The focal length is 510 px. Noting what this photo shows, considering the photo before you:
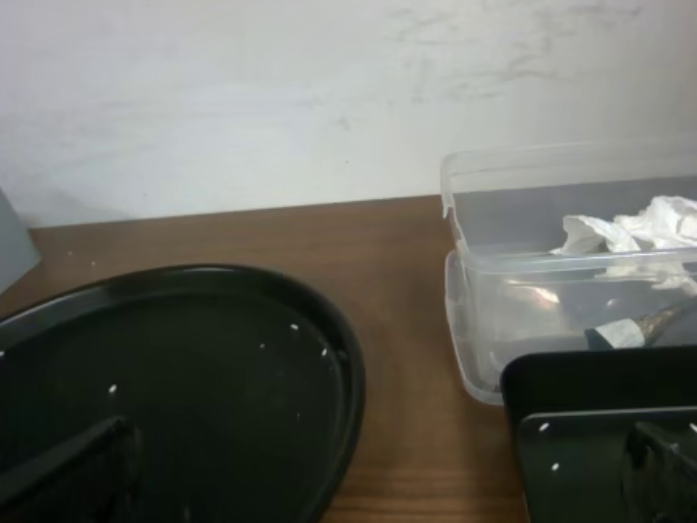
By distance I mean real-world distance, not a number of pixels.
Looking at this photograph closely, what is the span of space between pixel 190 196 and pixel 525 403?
0.496m

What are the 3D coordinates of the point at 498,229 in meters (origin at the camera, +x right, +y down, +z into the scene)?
(0.139, -0.030, 0.458)

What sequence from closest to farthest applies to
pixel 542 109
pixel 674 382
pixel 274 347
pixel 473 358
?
pixel 674 382, pixel 473 358, pixel 274 347, pixel 542 109

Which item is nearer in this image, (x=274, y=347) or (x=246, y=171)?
(x=274, y=347)

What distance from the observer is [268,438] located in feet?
1.037

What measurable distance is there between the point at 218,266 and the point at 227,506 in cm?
24.1

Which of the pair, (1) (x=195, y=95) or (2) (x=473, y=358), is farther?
(1) (x=195, y=95)

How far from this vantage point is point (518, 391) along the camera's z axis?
29.0 centimetres

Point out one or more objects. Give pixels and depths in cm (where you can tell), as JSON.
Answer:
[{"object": "round black tray", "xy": [120, 388], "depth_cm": 37.7}, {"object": "napkins", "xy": [655, 228], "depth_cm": 38.8}, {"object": "clear box", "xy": [507, 315]}, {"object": "shallow black tray", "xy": [663, 402], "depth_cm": 28.6}]

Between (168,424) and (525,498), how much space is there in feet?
0.741

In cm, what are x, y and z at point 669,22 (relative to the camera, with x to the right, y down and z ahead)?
(32.9, -24.5, 49.2)

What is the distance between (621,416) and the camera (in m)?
0.289

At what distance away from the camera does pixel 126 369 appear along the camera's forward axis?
0.396 meters

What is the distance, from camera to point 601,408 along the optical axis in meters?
0.292

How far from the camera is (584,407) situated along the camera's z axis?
0.293m

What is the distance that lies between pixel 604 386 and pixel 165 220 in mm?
550

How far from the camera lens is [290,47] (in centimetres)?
55.0

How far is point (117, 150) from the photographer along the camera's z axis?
2.066 ft
